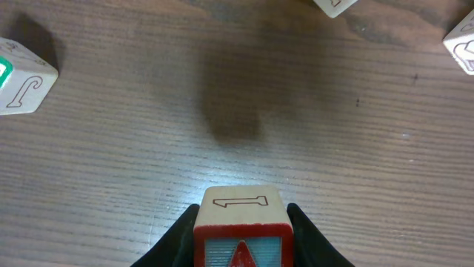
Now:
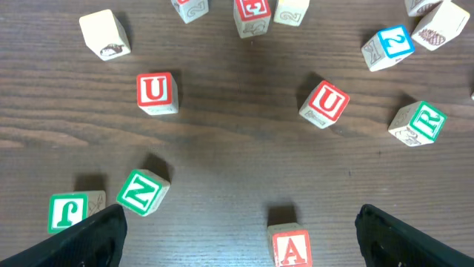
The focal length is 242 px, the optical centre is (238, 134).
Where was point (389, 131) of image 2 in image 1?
[446, 43]
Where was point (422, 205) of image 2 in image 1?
[451, 168]
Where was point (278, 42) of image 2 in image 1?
out of view
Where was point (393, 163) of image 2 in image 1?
[431, 98]
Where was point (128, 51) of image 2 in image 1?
out of view
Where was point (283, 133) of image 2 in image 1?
[263, 14]
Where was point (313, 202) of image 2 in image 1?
[289, 137]
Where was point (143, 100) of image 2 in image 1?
out of view
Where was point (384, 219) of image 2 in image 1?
on the gripper
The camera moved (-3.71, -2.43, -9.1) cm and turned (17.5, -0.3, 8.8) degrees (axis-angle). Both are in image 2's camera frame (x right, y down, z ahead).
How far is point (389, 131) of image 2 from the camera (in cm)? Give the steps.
Match in image 1: (446, 43)
Lens distortion: small
Corrected for the turn = (446, 43) rotated by (-17.5, 0.3, -8.8) degrees = (422, 93)
Parallax in y = 93 - 131 = -38 px
Pixels from centre = 93 - 134 = -41 px
Depth = (focal length · move down - pixels from centre · move ahead) / parallax = (242 · (-2.43) - (-41) · (-9.1)) / (-38) = (-588.06 - 373.1) / (-38) = -961.16 / (-38) = 25.3 cm
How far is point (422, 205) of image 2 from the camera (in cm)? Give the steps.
Match in image 1: (451, 168)
Lens distortion: small
Corrected for the turn = (451, 168) rotated by (-17.5, 0.3, -8.8) degrees = (478, 212)
Parallax in x = 478 - 422 = 56 px
Pixels from centre = 478 - 238 = 240 px
Depth = (focal length · move right - pixels from centre · move ahead) / parallax = (242 · (-3.71) - 240 · (-9.1)) / 56 = (-897.82 - (-2184)) / 56 = 1286.18 / 56 = 23.0 cm
